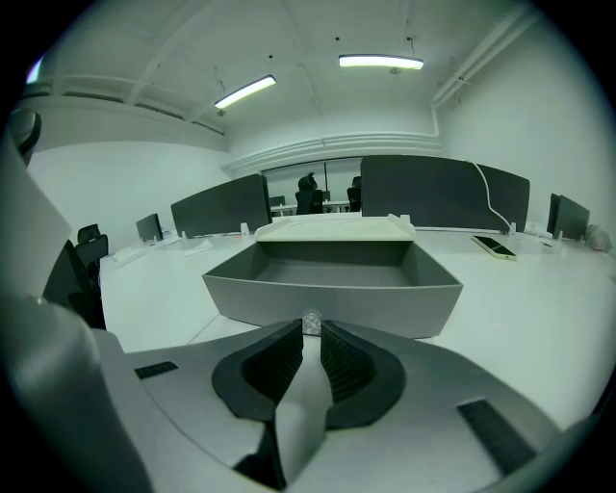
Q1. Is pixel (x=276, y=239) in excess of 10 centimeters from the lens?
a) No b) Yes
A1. b

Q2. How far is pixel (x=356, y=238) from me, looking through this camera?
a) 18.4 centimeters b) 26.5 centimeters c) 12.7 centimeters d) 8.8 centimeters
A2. a

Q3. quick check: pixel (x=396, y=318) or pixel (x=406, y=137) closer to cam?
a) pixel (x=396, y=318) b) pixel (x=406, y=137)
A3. a

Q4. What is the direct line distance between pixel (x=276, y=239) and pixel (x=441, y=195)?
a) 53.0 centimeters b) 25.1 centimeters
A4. a

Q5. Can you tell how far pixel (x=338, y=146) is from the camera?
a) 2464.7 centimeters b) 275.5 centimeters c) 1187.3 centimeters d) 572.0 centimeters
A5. b

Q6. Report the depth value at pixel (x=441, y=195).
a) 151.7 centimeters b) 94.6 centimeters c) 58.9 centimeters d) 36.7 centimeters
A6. d

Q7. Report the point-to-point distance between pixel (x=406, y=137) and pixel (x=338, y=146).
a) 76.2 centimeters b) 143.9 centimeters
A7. b

